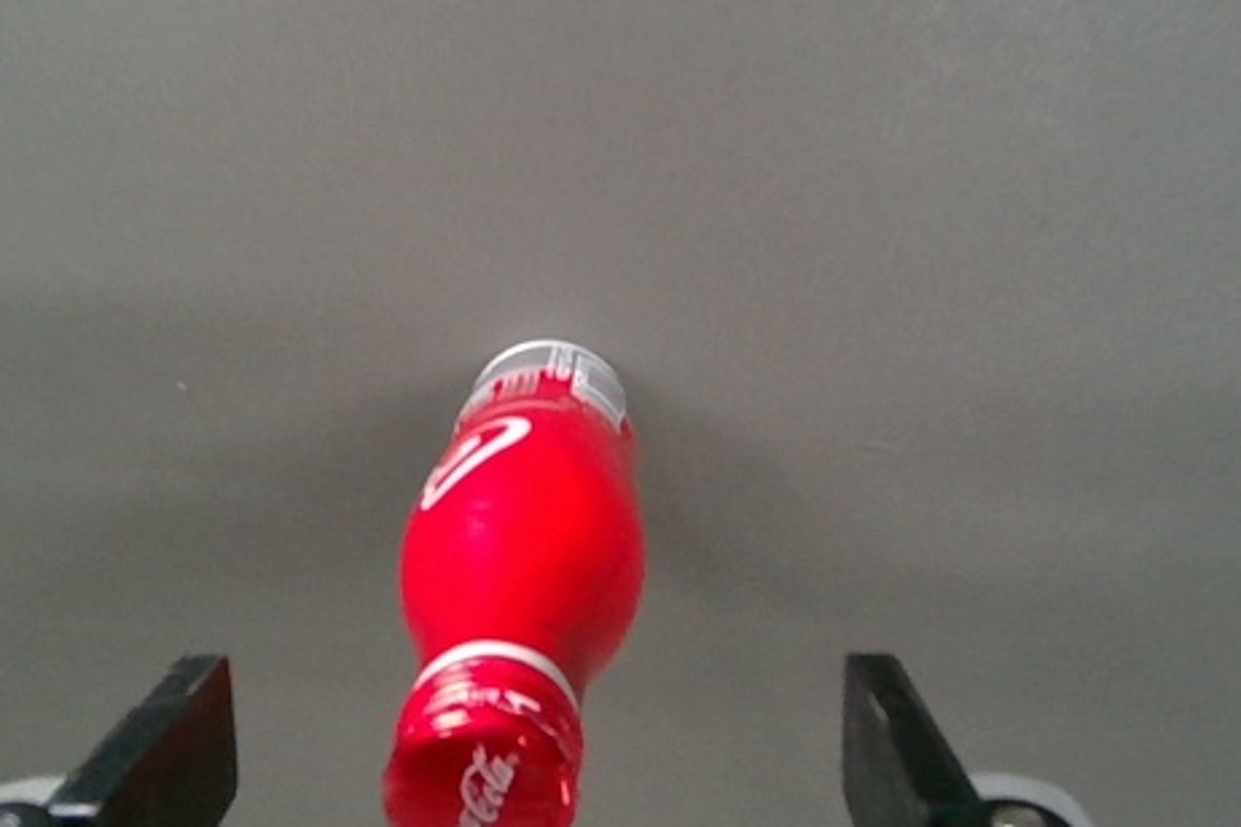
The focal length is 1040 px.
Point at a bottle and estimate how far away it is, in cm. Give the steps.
Location: (522, 551)
Edge pixels: (404, 602), (631, 619)
Size in the image = √((631 - 404)² + (619 - 602)²) = 228 px
Actual size ≈ 4.5 cm
Depth = focal length · actual size / size in the image = 1040 · 4.5 / 228 = 20.5 cm
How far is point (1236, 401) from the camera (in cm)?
32.6
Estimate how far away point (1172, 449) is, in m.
0.329
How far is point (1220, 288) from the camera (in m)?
0.320
